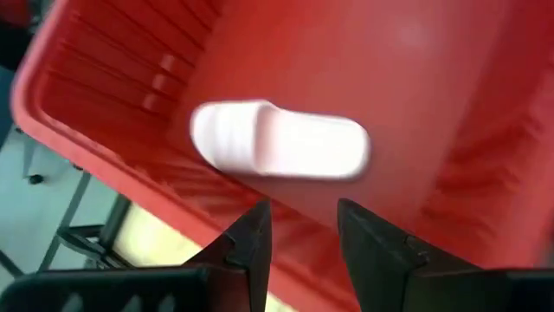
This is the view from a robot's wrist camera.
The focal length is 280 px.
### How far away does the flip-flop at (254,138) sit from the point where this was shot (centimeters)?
35.8 centimeters

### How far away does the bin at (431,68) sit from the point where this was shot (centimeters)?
34.6 centimeters

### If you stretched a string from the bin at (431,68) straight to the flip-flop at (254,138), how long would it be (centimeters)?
23.7 centimeters

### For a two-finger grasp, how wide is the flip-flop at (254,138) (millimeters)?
86 millimeters

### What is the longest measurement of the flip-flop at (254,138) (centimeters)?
24.2 centimeters

